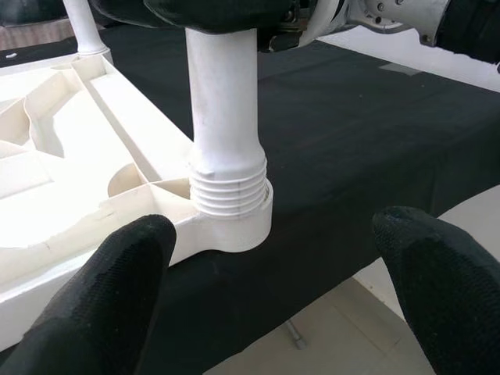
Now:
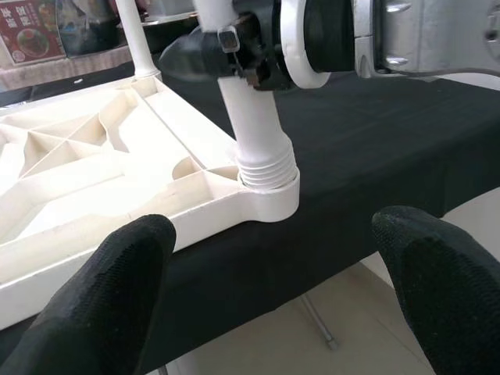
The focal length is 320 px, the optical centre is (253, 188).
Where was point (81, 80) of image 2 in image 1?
[15, 54]
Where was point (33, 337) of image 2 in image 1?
on the gripper
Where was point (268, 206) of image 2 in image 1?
[232, 234]
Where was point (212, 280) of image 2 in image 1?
[161, 325]
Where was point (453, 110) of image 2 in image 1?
[439, 109]
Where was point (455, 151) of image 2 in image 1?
[444, 157]
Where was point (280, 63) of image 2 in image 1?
moved
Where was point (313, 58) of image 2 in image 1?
moved
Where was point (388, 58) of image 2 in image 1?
moved
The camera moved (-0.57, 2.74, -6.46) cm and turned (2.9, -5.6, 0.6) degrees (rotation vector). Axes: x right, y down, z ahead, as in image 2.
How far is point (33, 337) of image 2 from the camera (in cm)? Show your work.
Same point in image 1: it moves with the camera, so can't triangulate
Depth by eye ≈ 5.6 cm
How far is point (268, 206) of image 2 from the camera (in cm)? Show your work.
Same point in image 1: (232, 234)
Lens distortion: small
Corrected for the turn = (232, 234) rotated by (-2.9, 5.6, -0.6) degrees = (264, 251)
Parallax in y = 251 − 206 = 45 px
Pixels from centre = 251 − 188 = 63 px
Depth = (focal length × move down − pixels from centre × move ahead) ÷ parallax = (320 × 2.74 − 63 × (-6.46)) ÷ 45 = (876.8 − (-406.98)) ÷ 45 = 1283.78 ÷ 45 = 28.5 cm
